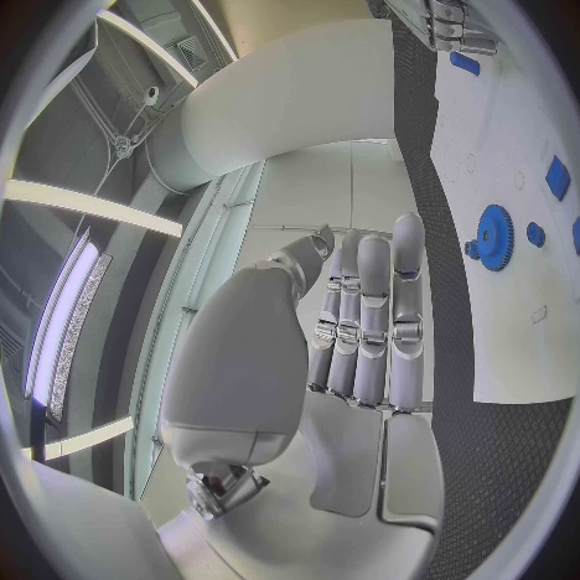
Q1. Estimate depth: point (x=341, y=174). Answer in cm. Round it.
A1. roughly 129cm

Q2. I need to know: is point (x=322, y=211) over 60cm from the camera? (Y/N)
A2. Y

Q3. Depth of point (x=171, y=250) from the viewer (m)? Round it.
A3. roughly 1.45m

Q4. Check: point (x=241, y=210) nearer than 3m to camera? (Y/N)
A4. Y

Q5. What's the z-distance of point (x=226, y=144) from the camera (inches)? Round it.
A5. roughly 46in

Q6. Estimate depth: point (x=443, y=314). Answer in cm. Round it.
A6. roughly 26cm

